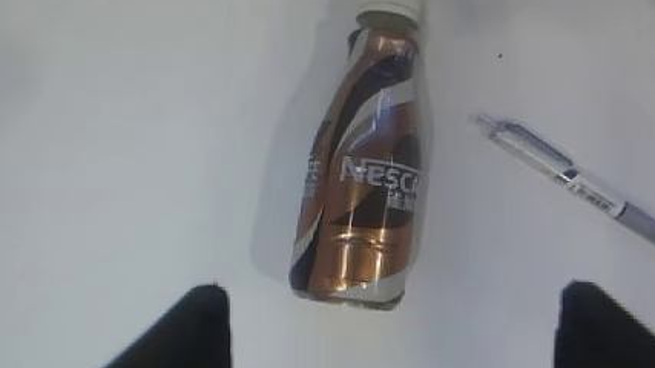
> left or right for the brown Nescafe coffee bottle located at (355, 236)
left
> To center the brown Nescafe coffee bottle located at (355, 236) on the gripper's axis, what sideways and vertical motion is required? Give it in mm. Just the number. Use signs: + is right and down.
-16, 95
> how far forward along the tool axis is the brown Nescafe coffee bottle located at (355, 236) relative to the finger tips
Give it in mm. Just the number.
208
